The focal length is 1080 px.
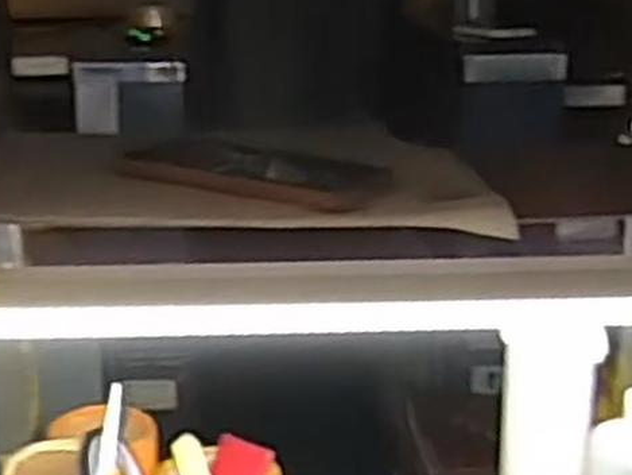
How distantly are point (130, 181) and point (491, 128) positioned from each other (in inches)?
56.12

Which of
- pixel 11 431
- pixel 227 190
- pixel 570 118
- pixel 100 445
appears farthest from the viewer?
pixel 570 118

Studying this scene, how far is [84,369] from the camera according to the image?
1909 millimetres

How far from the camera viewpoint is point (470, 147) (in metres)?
2.072

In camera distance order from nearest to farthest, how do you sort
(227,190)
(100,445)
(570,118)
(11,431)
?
(227,190) < (100,445) < (11,431) < (570,118)

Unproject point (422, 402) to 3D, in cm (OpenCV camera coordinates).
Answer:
(16.1, 25.2, 167.3)

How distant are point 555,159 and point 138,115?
2.440 ft

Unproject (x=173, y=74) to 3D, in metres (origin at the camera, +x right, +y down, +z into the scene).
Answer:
(-0.227, -0.258, 1.693)

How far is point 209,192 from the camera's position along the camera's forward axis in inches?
25.29

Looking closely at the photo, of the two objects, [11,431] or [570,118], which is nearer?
[11,431]

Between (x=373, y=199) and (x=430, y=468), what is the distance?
3.385ft

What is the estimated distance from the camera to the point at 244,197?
0.638m

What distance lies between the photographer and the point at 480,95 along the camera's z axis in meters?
2.010

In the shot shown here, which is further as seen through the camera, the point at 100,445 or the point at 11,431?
the point at 11,431

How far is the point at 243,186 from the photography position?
25.03 inches

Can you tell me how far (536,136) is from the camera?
6.395ft

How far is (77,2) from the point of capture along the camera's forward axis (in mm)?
2471

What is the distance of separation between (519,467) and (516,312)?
0.132 m

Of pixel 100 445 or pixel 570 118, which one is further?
pixel 570 118

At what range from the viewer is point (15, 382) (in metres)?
0.862

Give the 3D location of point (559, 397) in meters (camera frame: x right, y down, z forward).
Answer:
(0.188, 0.124, 0.856)

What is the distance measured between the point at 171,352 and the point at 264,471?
111.4cm

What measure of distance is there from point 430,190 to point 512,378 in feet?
0.839
